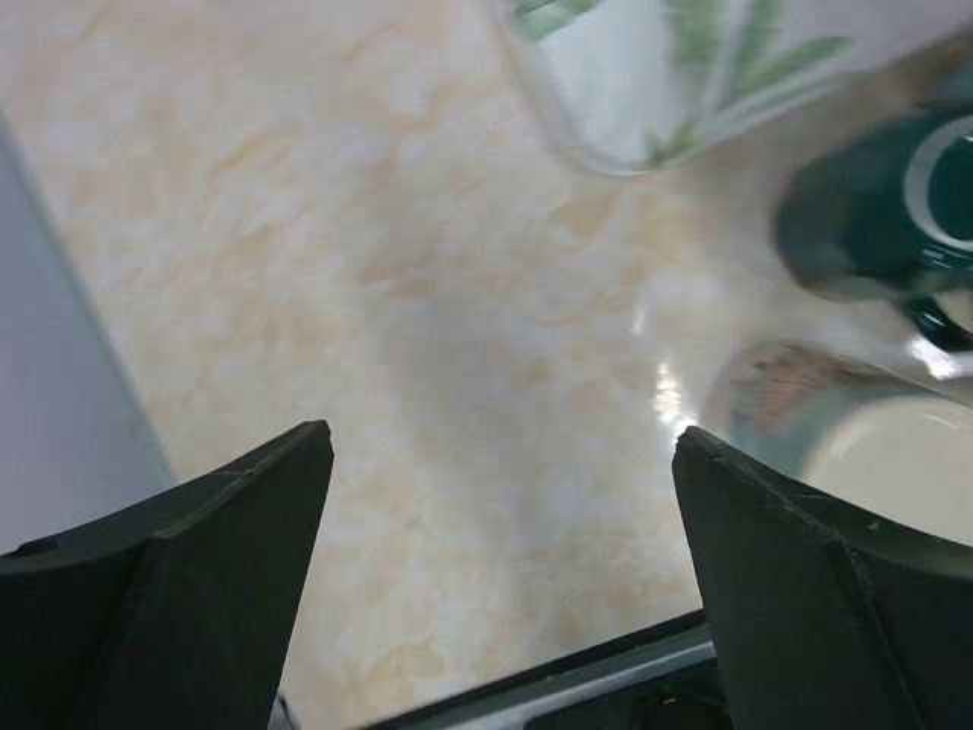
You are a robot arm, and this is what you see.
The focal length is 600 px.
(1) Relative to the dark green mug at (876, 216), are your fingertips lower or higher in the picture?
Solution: lower
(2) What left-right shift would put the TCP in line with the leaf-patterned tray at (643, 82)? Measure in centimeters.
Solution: right 7.9 centimeters
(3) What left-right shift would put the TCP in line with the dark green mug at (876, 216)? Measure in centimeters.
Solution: right 14.4 centimeters
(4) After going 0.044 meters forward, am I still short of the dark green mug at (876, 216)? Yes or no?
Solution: yes
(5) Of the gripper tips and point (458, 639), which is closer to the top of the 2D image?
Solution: the gripper tips
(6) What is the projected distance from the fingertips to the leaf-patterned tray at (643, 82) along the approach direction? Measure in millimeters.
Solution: approx. 247 millimeters
